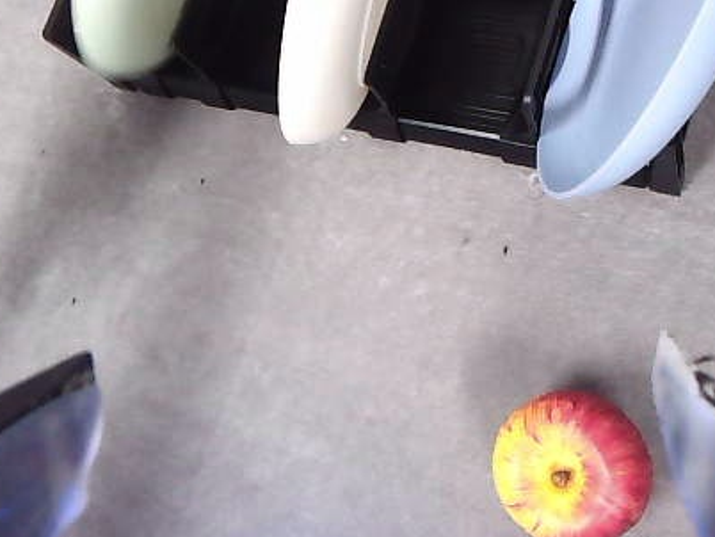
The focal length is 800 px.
Measured from the camera, pixel (634, 336) is 41.8 centimeters away.
The direct distance between pixel (634, 336) and pixel (25, 299) works out to 41.0 centimeters.
The picture puts pixel (518, 137) at a depth of 44.3 centimeters.
In this image, the depth of pixel (335, 235) is roughly 49.8 centimeters.
